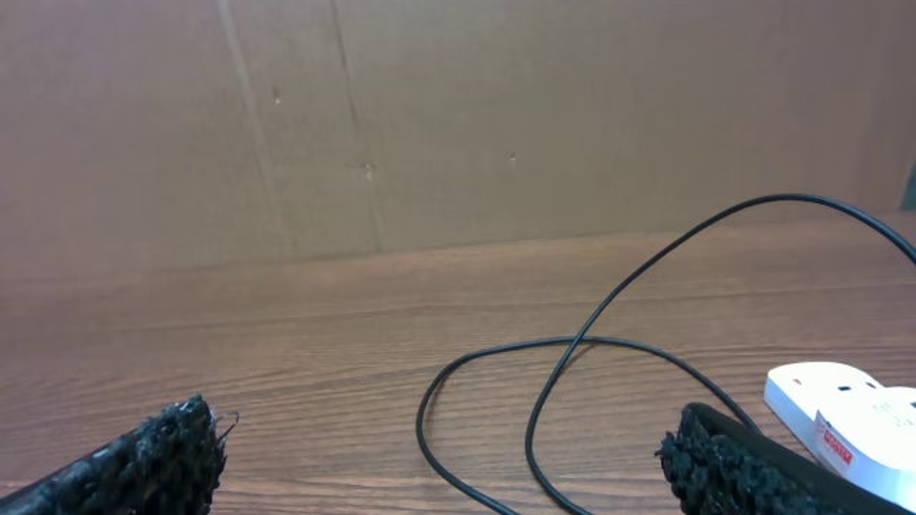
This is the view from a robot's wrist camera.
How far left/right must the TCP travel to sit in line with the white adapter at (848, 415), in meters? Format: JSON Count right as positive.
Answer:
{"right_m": 0.211}
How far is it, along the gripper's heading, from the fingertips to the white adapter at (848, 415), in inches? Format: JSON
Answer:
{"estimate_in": 4.7}
